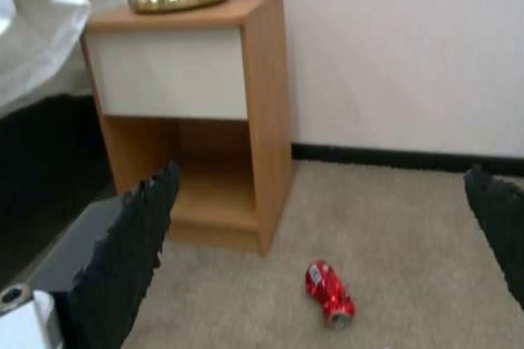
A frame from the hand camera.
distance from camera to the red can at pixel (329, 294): 71.6 cm
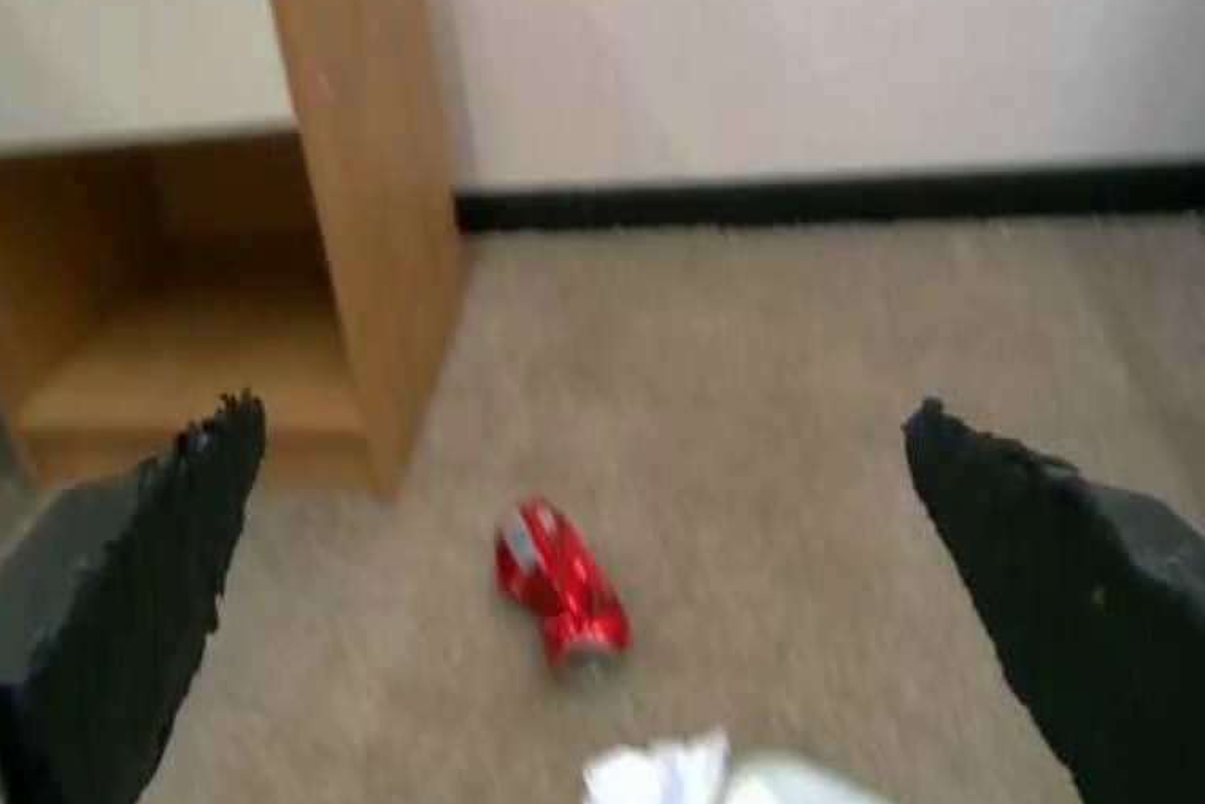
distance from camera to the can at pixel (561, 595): 57.6 cm
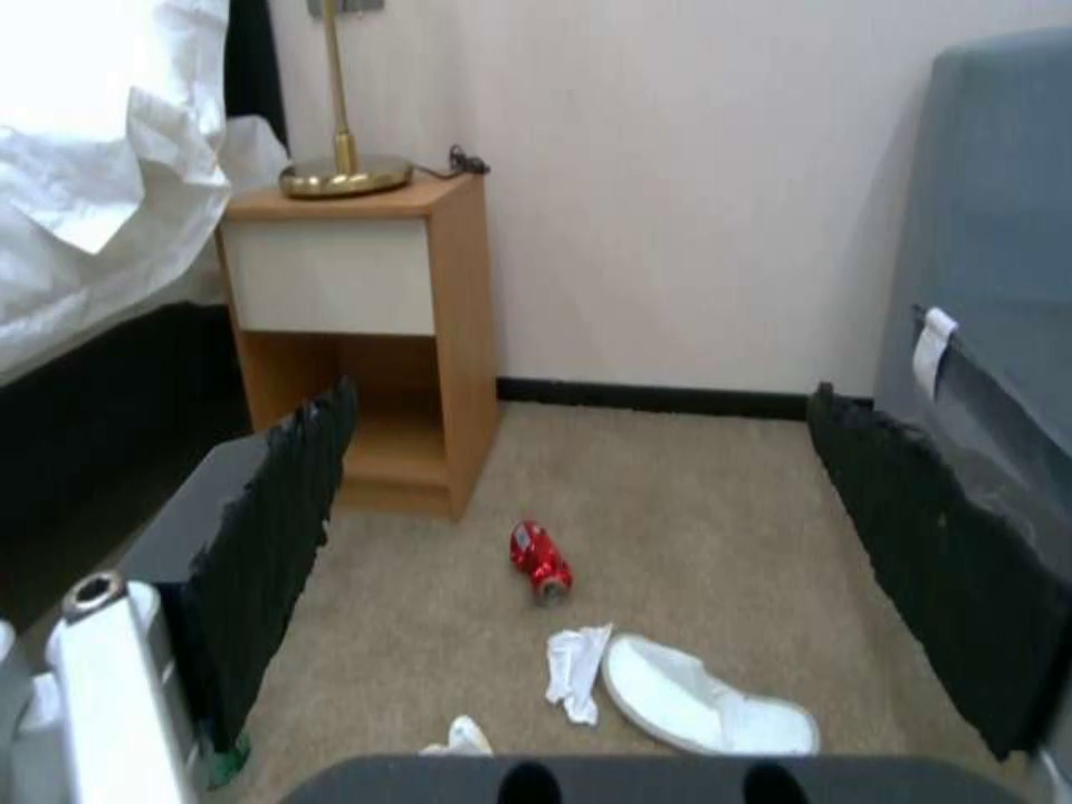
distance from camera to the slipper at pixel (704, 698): 67.9 cm
